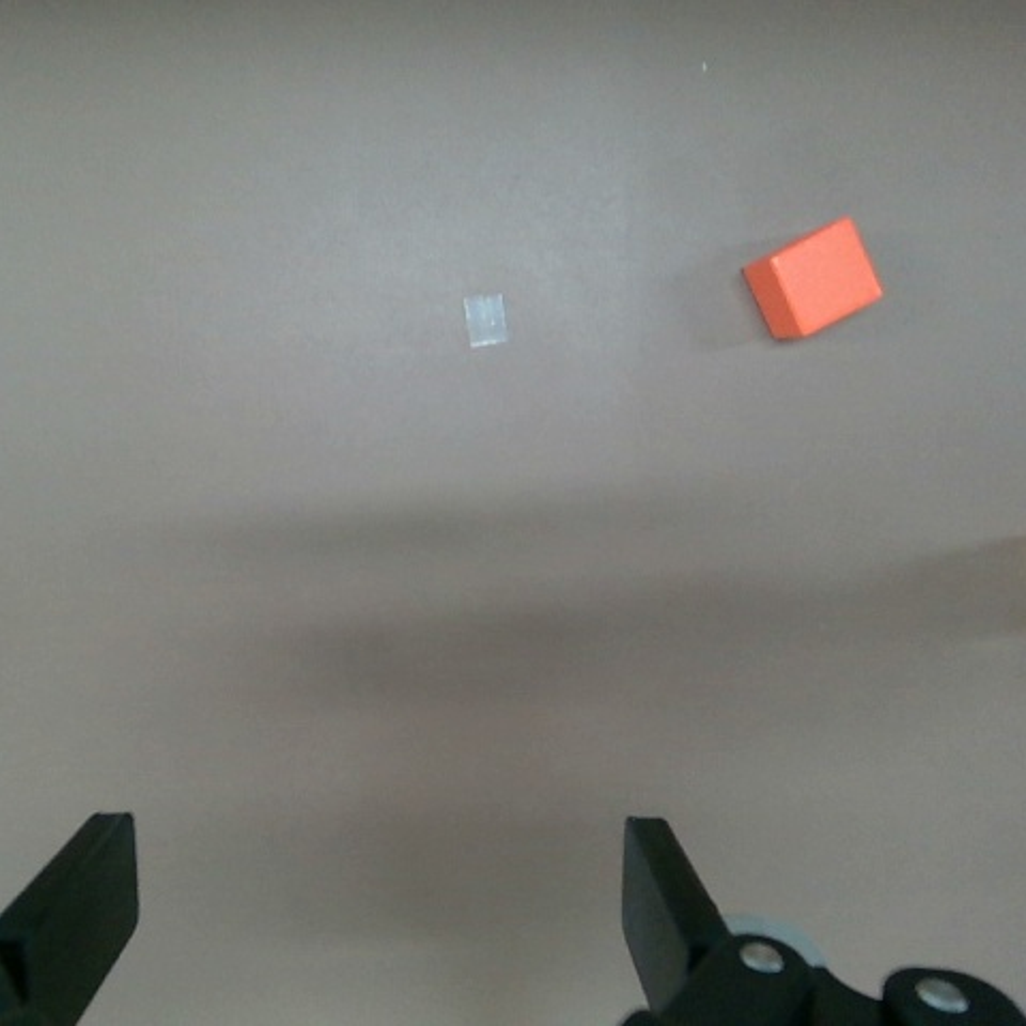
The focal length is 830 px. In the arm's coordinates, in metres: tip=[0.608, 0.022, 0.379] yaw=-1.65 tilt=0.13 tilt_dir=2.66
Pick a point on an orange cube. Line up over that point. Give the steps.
Orange cube: at (809, 283)
Going straight down, the gripper lands at: (447, 497)
Error right in the image ~ 0.209 m
Error up in the image ~ 0.128 m
Image right, in the arm's axes = (cos(yaw), sin(yaw)) = (cos(-1.65), sin(-1.65)) = (-0.079, -0.997)
Image up, in the arm's axes = (-sin(yaw), cos(yaw)) = (0.997, -0.079)
Move = error right * image right + error up * image up = 0.209 * (-0.079, -0.997) + 0.128 * (0.997, -0.079) = (0.111, -0.218) m
Target = tip + move = (0.608, 0.022) + (0.111, -0.218) = (0.719, -0.196) m
Distance to move = sqrt(0.111**2 + (-0.218)**2) = 0.245 m
Already lined up (within 0.02 m)? 0.245 >= 0.02, so no
